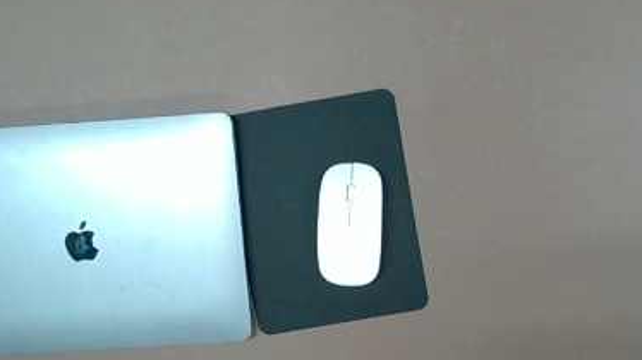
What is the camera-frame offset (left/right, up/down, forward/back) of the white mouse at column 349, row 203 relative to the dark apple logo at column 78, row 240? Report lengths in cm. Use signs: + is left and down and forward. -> (-25.2, -3.4, -1.0)
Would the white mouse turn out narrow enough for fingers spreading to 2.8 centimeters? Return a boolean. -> false
